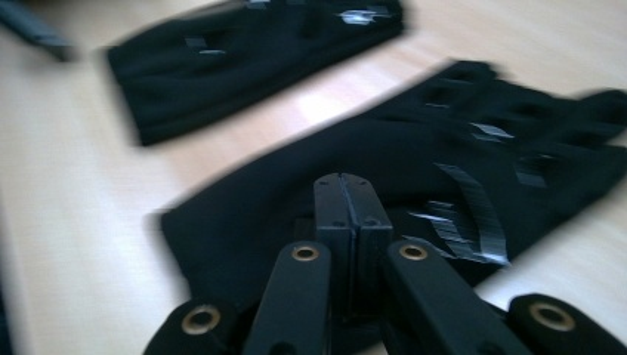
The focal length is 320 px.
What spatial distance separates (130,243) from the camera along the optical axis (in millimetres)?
162

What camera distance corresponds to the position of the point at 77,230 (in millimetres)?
167

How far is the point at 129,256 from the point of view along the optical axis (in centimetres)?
15.7

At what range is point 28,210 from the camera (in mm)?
174

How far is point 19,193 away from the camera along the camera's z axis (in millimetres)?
180

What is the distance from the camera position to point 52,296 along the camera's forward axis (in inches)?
5.89

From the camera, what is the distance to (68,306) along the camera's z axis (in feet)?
0.482
